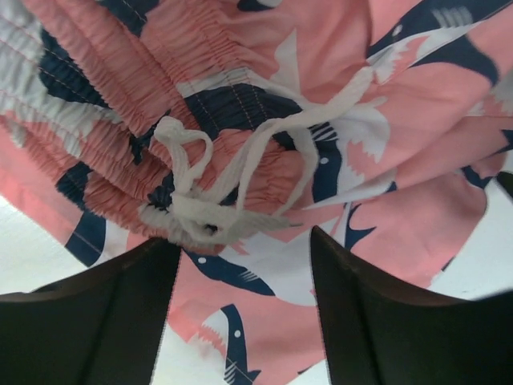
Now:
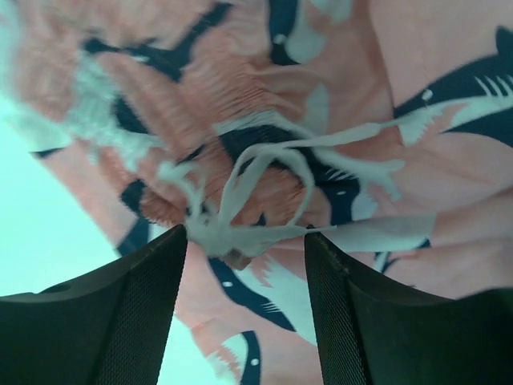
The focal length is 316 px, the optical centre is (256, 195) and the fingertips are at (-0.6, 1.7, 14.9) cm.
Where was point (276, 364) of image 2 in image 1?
[259, 330]
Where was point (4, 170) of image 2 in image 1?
out of view
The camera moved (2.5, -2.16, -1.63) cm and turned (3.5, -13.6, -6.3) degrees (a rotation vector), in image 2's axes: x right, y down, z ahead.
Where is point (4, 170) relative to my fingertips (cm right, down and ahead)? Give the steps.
In image 1: out of view, so can't triangulate
Depth ≈ 16.8 cm
Right of the camera ≈ -13.6 cm
Down from the camera ≈ -1.4 cm
From the fingertips = (right, down, depth) − fingertips = (-13.6, -1.4, 16.8) − (-0.6, 1.7, 14.9) = (-13.0, -3.1, 1.9) cm
Between the fingers? no
